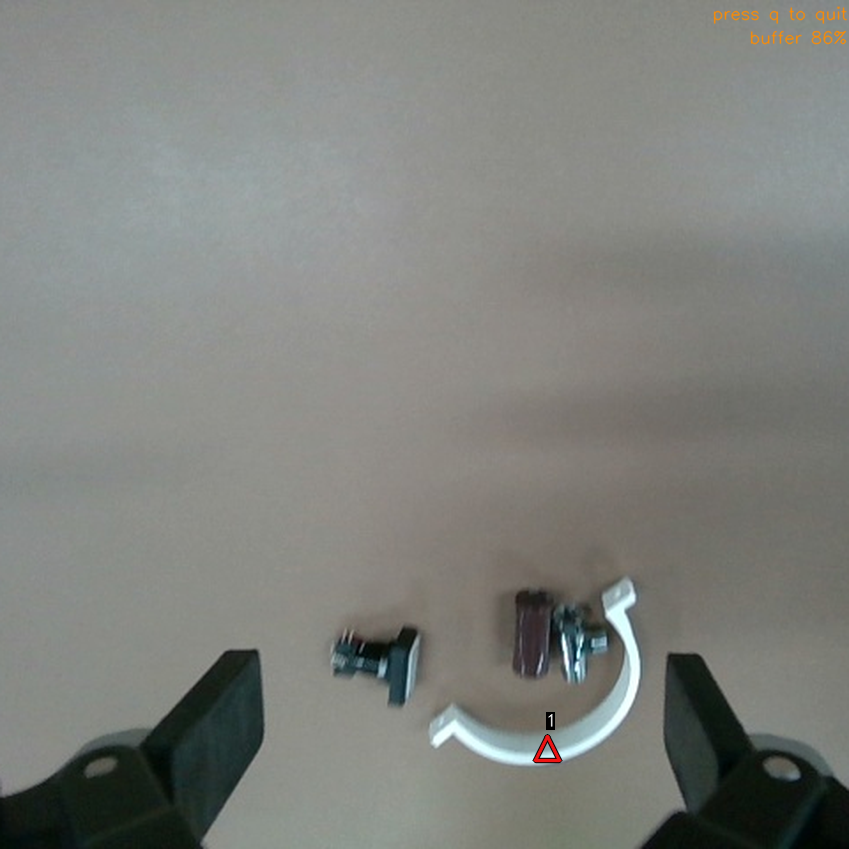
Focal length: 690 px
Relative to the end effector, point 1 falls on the right.
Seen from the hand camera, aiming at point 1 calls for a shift down.
